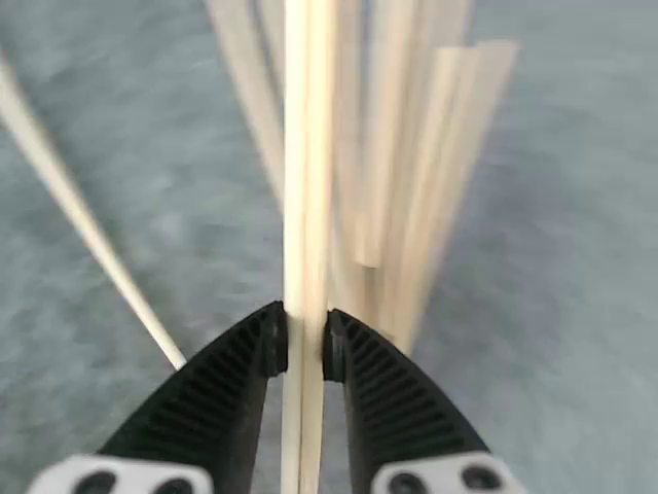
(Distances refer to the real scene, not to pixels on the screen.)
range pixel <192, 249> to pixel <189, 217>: 15 millimetres
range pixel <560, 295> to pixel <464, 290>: 65 millimetres
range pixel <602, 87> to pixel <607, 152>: 34 millimetres
